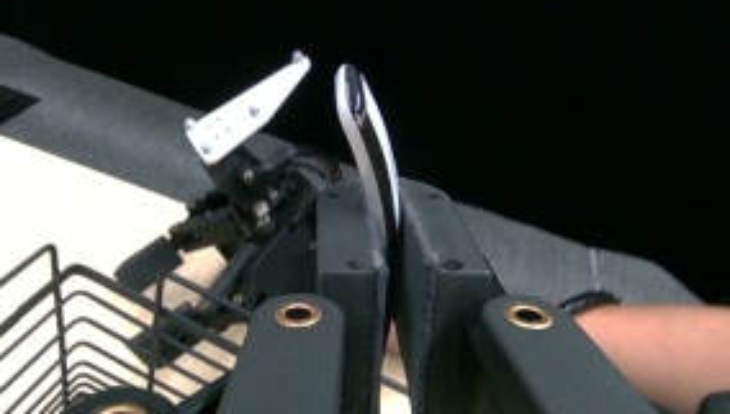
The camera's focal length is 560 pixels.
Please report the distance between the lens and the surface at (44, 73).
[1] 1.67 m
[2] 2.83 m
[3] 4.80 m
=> 1
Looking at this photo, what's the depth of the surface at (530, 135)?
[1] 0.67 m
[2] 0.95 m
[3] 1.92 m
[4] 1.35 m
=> 4
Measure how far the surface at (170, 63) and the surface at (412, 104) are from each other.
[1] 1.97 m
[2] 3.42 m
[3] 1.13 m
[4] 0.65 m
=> 4
